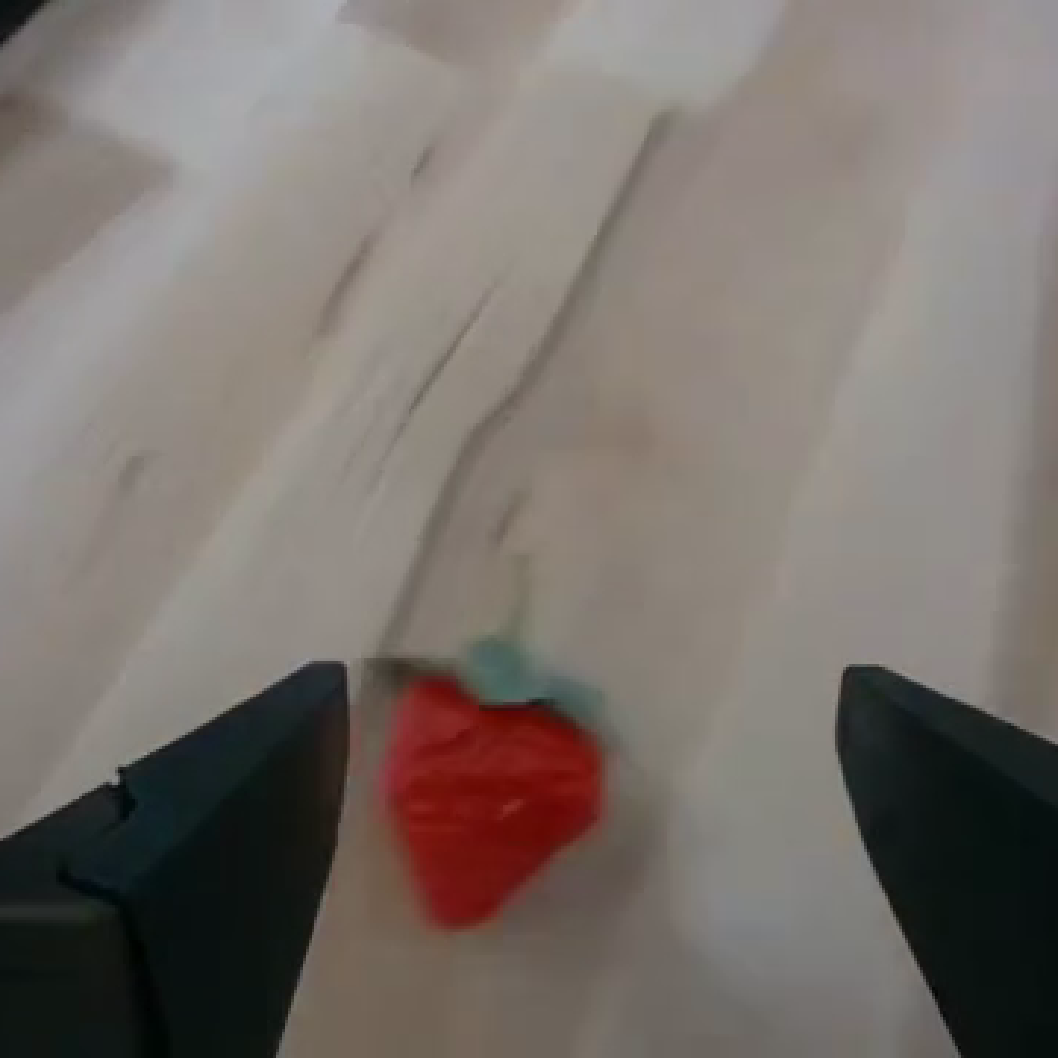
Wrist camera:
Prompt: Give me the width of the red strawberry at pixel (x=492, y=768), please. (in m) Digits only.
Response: 0.029

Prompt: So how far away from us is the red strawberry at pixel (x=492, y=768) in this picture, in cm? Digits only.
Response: 12.8

